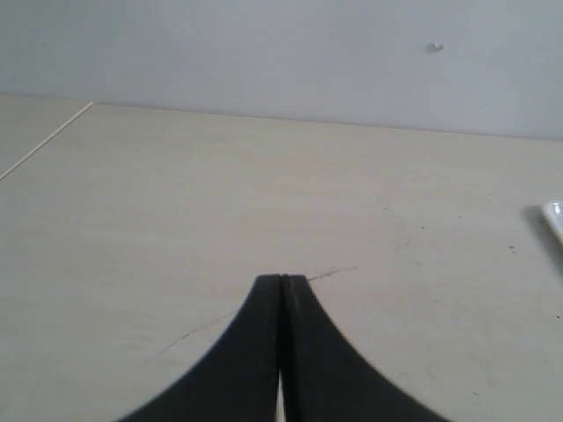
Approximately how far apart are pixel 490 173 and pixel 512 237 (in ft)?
0.457

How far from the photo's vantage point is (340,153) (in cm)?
59.7

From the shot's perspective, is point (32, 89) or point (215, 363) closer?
point (215, 363)

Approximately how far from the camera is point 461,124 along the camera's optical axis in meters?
0.669

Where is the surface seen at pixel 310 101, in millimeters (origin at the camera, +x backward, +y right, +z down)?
(-669, 47, -139)

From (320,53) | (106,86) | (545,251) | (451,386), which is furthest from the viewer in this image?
(106,86)

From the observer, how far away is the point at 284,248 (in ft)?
1.381

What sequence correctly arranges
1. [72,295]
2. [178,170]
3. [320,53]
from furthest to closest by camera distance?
[320,53], [178,170], [72,295]

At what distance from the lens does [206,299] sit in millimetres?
361

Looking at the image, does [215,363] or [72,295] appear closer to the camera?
[215,363]

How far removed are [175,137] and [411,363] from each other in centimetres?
43.5

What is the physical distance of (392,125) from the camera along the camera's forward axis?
26.76 inches

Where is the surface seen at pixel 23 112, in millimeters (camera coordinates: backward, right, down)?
(-666, -390, -120)

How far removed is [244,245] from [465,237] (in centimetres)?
22.8

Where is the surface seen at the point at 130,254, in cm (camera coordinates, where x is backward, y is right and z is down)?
(-40.4, -13.9, 5.9)

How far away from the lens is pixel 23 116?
2.143 ft

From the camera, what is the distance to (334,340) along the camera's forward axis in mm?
83

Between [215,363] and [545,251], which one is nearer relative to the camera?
[215,363]

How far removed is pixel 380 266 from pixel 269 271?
0.341 feet

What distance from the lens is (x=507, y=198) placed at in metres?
0.517

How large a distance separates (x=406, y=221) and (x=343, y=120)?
26.1 centimetres

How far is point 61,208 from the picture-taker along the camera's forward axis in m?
0.460

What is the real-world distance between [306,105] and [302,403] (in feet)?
2.073
